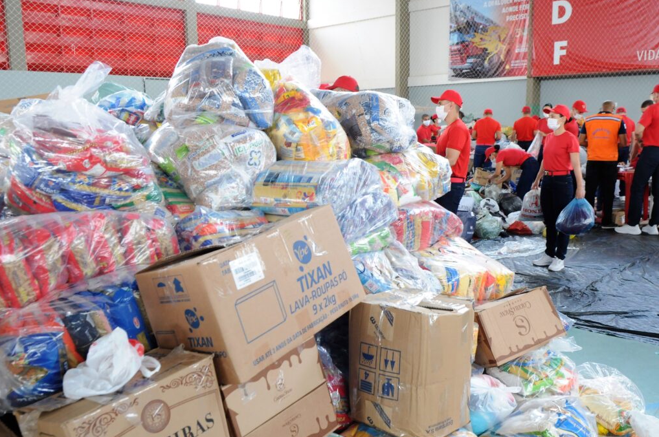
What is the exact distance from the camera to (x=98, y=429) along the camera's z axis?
993 millimetres

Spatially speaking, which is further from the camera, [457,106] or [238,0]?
[238,0]

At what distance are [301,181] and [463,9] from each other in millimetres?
9422

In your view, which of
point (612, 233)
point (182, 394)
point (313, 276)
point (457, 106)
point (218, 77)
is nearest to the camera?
point (182, 394)

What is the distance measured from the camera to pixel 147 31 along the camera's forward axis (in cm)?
929

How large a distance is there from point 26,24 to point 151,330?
8.34 m

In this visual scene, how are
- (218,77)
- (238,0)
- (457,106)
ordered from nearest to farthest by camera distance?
1. (218,77)
2. (457,106)
3. (238,0)

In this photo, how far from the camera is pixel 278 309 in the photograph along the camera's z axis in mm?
1333

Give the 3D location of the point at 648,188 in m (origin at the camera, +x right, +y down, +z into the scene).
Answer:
(3.48, -0.33, 6.14)

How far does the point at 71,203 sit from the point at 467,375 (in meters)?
1.22

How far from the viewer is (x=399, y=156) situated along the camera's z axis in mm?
2449

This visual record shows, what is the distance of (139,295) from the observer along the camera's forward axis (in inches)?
55.3

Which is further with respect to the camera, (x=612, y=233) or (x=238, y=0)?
(x=238, y=0)

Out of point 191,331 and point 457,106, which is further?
point 457,106

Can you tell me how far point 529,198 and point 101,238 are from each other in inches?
218

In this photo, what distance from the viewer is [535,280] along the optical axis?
4408mm

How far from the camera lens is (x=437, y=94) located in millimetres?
10815

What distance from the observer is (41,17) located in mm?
8235

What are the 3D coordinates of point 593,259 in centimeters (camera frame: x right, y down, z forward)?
(236, 37, 502)

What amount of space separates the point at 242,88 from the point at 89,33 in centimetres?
786

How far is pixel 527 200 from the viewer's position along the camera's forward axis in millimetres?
6229

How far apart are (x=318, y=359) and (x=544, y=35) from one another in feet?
30.0

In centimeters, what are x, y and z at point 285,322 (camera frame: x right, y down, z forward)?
(-11, 25, 134)
